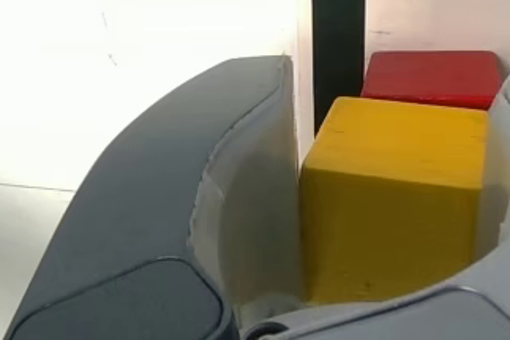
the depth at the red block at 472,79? Around 7.3 inches
